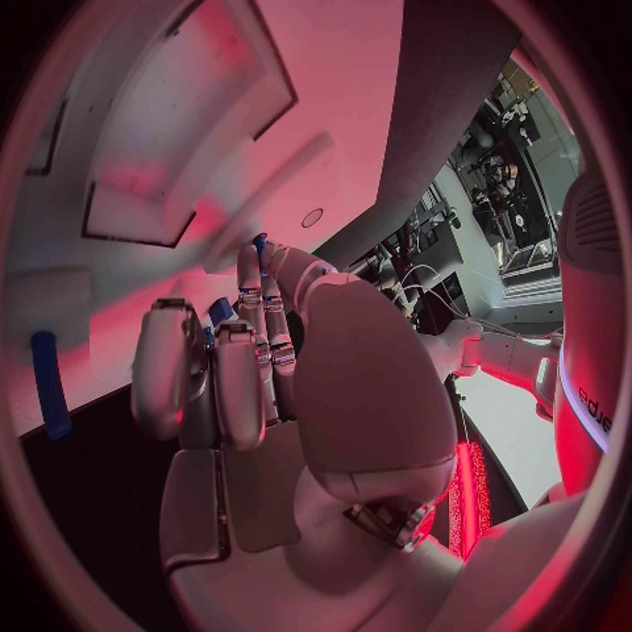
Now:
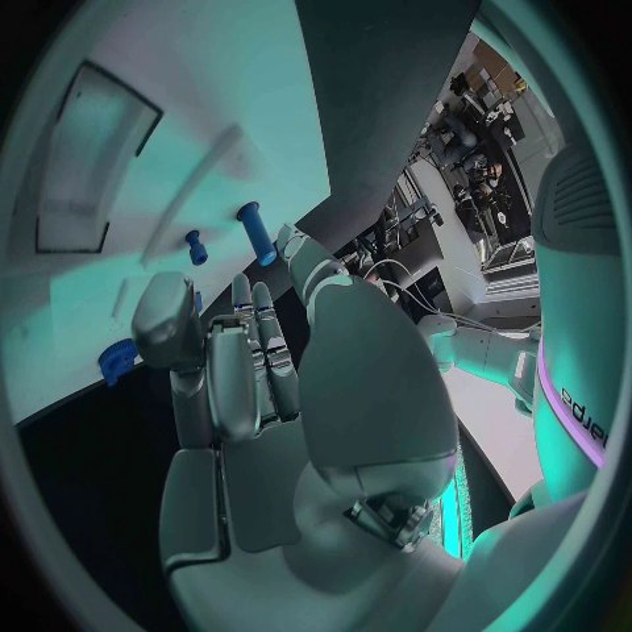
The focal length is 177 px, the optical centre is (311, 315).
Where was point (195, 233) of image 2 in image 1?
[263, 236]
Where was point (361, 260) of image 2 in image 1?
[381, 263]
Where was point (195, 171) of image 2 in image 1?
[280, 172]
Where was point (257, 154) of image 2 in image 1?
[334, 164]
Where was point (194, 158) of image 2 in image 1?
[283, 158]
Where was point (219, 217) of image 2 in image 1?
[288, 222]
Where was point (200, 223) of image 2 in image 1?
[270, 226]
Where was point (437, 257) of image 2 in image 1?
[457, 261]
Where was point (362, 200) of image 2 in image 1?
[396, 208]
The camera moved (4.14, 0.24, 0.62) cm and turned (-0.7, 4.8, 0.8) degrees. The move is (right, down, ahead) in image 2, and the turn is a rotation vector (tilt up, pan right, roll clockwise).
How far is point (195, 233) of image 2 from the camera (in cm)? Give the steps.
Match in image 1: (263, 236)
Lens distortion: too large to triangulate
Depth ~ 11.0 cm
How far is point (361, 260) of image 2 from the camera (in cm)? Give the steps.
Match in image 1: (381, 263)
Lens distortion: too large to triangulate
Depth ~ 155.2 cm
